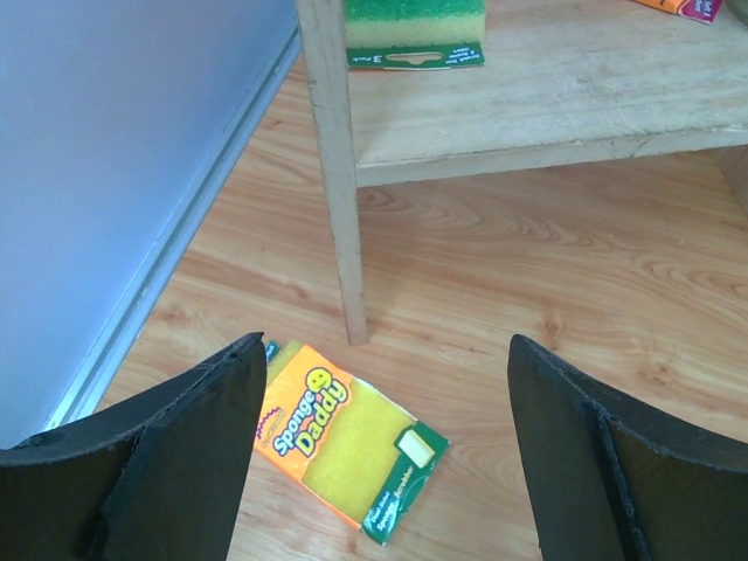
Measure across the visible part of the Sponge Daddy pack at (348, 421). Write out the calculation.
Physical size ≈ 7.2 cm
Edges: (303, 486), (373, 387)
Size in the image = √((373 − 303)² + (486 − 387)²) = 121 px
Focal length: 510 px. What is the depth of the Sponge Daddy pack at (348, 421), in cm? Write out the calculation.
Distance from the camera = focal length × physical size / size in the image = 510 × 7.2 / 121 = 30.3 cm
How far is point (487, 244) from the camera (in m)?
0.452
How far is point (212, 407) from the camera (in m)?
0.101
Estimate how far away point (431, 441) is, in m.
0.308
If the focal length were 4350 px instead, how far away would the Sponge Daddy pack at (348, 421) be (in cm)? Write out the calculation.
Distance from the camera = focal length × physical size / size in the image = 4350 × 7.2 / 121 = 258.8 cm
